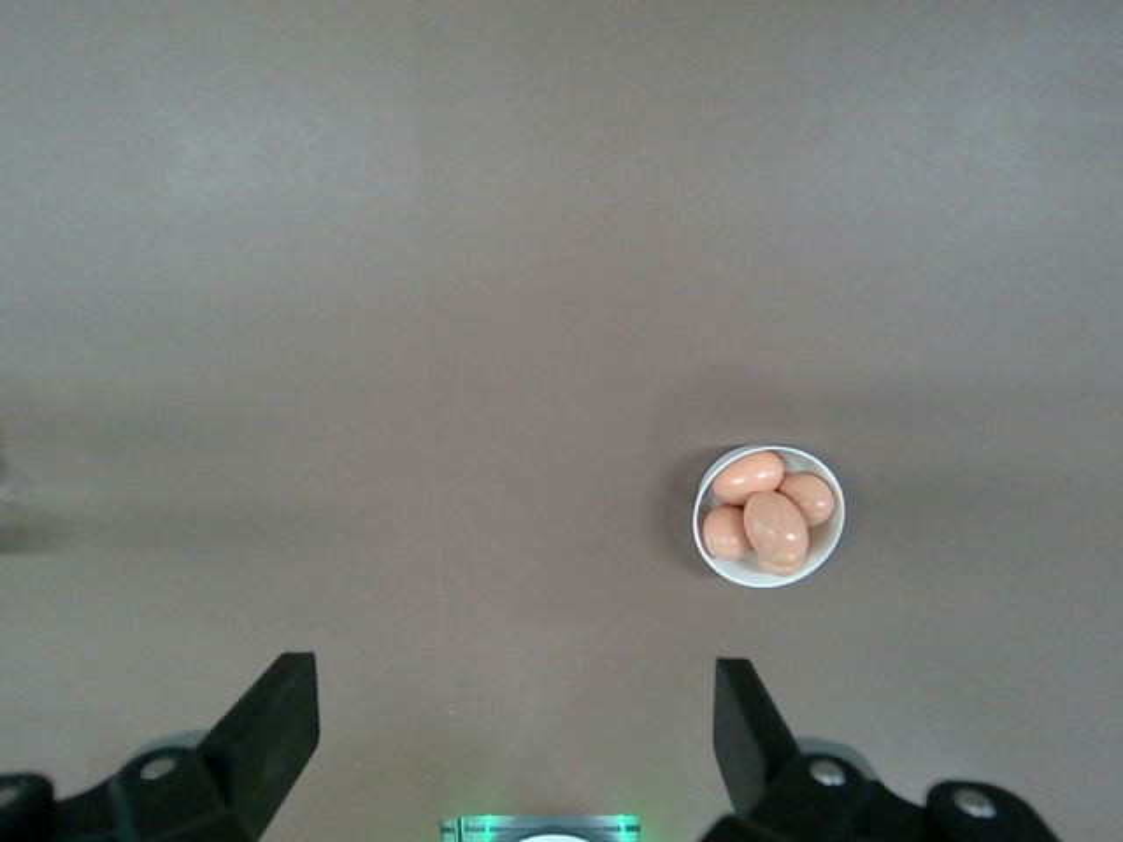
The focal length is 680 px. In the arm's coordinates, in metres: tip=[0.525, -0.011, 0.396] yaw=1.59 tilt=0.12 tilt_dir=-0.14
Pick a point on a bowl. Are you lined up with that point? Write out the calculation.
Bowl: pixel (743, 570)
Spot straight below the gripper: (555, 383)
Offset right in the image ≈ 0.149 m
Offset up in the image ≈ -0.148 m
Image right, in the arm's axes = (cos(yaw), sin(yaw)) = (cos(1.59), sin(1.59)) = (-0.019, 1.000)
Image up, in the arm's axes = (-sin(yaw), cos(yaw)) = (-1.000, -0.019)
Move = offset right × image right + offset up × image up = 0.149 × (-0.019, 1.000) + (-0.148) × (-1.000, -0.019) = (0.145, 0.152) m
Goal = tip + move = (0.525, -0.011) + (0.145, 0.152) = (0.670, 0.141) m
Distance to move = √(0.145² + 0.152²) = 0.210 m
Lined up (within 0.02 m)? 0.210 ≥ 0.02, so no
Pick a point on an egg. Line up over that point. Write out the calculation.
Egg: pixel (758, 472)
Spot straight below the gripper: (555, 383)
Offset right in the image ≈ 0.159 m
Offset up in the image ≈ -0.065 m
Image right, in the arm's axes = (cos(yaw), sin(yaw)) = (cos(1.59), sin(1.59)) = (-0.019, 1.000)
Image up, in the arm's axes = (-sin(yaw), cos(yaw)) = (-1.000, -0.019)
Move = offset right × image right + offset up × image up = 0.159 × (-0.019, 1.000) + (-0.065) × (-1.000, -0.019) = (0.062, 0.160) m
Goal = tip + move = (0.525, -0.011) + (0.062, 0.160) = (0.587, 0.149) m
Distance to move = √(0.062² + 0.160²) = 0.172 m
Lined up already (within 0.02 m)? 0.172 ≥ 0.02, so no
